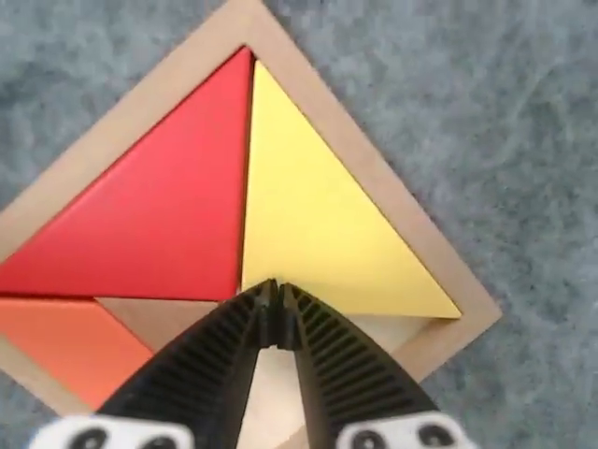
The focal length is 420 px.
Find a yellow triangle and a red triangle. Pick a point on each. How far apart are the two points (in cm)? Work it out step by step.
Yellow triangle: pixel (318, 224), depth ≈ 13.1 cm
Red triangle: pixel (159, 215), depth ≈ 12.5 cm
Offset in the image plane ≈ 4.7 cm
Depth offset = 13.1 − 12.5 = 0.6 cm
Distance = √(offset in the image plane² + depth offset²) = √(4.7² + 0.6²) = 4.7 cm
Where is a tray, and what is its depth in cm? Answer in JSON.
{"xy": [374, 178], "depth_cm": 12.6}
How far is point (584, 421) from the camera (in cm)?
16.1
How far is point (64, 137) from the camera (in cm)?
11.9
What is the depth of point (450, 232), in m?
0.138
